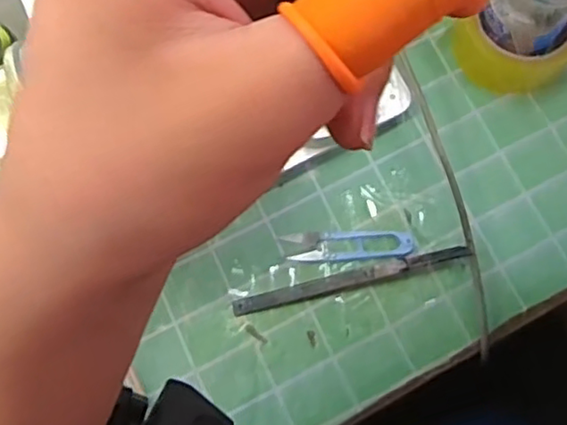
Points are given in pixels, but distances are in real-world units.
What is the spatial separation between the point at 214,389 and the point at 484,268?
0.22 m

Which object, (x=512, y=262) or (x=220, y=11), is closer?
(x=220, y=11)

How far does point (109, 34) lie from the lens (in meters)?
0.12

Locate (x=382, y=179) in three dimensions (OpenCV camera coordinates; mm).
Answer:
(80, -27, 493)

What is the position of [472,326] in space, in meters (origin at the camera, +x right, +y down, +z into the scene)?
(0.143, 0.084, 0.469)

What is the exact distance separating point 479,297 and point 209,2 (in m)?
0.39

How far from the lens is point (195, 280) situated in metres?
0.49

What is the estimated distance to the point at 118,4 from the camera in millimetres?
116

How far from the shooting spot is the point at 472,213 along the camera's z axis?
48.9 centimetres

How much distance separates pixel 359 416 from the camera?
46.8 centimetres

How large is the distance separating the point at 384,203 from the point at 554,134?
152mm

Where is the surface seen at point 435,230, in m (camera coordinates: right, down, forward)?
(0.120, 0.013, 0.487)

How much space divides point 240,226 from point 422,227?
144mm

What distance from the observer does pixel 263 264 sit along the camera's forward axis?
49.3 centimetres

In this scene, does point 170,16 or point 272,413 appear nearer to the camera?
point 170,16

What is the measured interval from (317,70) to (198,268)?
393 mm

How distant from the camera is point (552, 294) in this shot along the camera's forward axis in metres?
0.47

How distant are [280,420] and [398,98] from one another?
26.0 centimetres

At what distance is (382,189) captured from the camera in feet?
1.62

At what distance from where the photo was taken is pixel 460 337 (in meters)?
0.47
